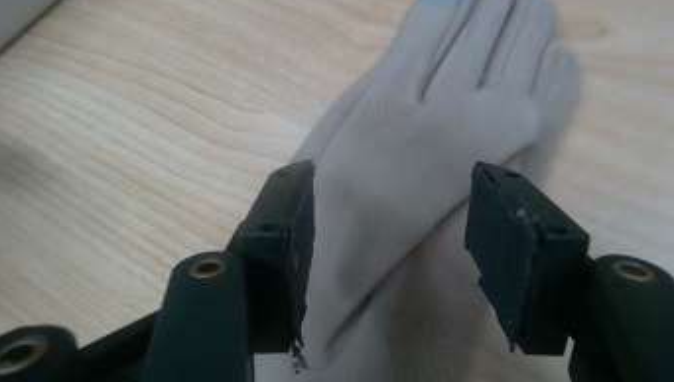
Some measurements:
Q1. How much is the distance from the wooden table seen at (111, 140) to the beige glove seen at (426, 130)?
A) 11.3 in
B) 5.6 in
A1. B

Q2. How much is the distance from point (375, 258) to point (67, 237)?
A) 7.2 in
B) 3.6 in
C) 5.1 in
A2. C

Q3. How much is the distance from point (665, 12) to point (606, 113)?
A) 1.0 in
B) 1.5 in
C) 2.3 in
D) 0.7 in
A3. C

Q4. How much is the distance from point (367, 306) to point (371, 164)?
A) 3.0 in
B) 1.7 in
A4. B

Q5. Which is at less depth: the wooden table seen at (111, 140) or the beige glove seen at (426, 130)?
A) the wooden table
B) the beige glove
A5. B

Q6. What is the distance between the camera and point (367, 306)?
A) 1.0 in
B) 0.5 in
C) 2.0 in
D) 4.2 in
A6. D

Q7. Depth estimate for point (127, 6), please.
A) 45.1 in
B) 26.6 in
C) 15.6 in
D) 9.2 in
A7. D

